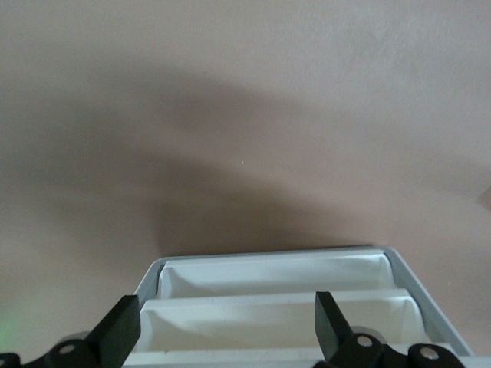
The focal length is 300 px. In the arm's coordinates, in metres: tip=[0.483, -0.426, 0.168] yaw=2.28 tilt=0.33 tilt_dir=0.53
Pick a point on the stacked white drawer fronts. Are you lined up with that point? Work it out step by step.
Stacked white drawer fronts: pixel (268, 314)
Going straight down, the gripper lands at: (247, 180)
Gap right in the picture: about 0.024 m
Gap up in the picture: about -0.095 m
Picture right, in the arm's axes = (cos(yaw), sin(yaw)) = (cos(2.28), sin(2.28)) = (-0.651, 0.759)
Picture up, in the arm's axes = (-sin(yaw), cos(yaw)) = (-0.759, -0.651)
Move = gap right * picture right + gap up * picture up = 0.024 * (-0.651, 0.759) + (-0.095) * (-0.759, -0.651) = (0.056, 0.080) m
Target = tip + move = (0.483, -0.426) + (0.056, 0.080) = (0.539, -0.346) m
Length of the move = sqrt(0.056^2 + 0.080^2) = 0.098 m
Lined up (within 0.02 m)? 0.098 >= 0.02, so no
